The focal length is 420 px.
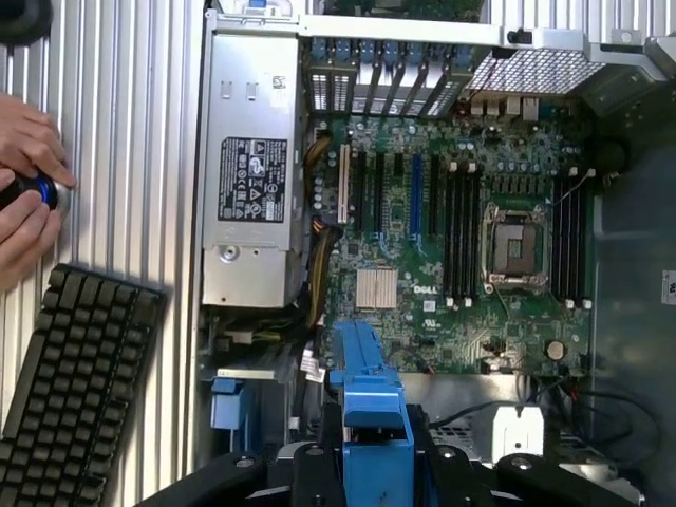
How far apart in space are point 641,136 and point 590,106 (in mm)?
59

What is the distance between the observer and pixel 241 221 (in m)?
0.32

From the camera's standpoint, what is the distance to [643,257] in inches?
15.84

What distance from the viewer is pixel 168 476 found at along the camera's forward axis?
0.48 meters

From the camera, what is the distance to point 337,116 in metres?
0.47

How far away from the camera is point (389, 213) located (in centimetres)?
46.9

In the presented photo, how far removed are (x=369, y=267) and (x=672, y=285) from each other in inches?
11.09

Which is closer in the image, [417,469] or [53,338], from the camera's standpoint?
[417,469]

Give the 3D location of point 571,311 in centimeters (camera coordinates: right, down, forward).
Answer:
(27.0, 6.1, 47.5)

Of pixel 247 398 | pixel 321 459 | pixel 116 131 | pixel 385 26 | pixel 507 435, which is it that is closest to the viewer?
pixel 321 459

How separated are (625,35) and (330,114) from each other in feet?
0.92

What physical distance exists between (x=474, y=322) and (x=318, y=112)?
295 millimetres

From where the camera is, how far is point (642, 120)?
40.2 cm

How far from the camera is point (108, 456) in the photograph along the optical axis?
44.8cm

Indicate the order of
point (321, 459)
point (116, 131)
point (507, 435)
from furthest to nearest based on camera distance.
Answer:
point (116, 131)
point (507, 435)
point (321, 459)

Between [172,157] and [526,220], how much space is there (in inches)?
16.35

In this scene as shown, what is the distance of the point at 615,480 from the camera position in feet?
1.26

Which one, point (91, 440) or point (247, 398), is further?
point (91, 440)

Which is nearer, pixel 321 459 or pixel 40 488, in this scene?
pixel 321 459

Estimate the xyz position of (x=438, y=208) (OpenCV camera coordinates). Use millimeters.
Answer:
(115, -56, 471)

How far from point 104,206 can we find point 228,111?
0.26m

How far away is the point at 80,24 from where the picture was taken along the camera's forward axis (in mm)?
486

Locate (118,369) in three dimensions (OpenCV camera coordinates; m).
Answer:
(-0.235, 0.119, 0.444)
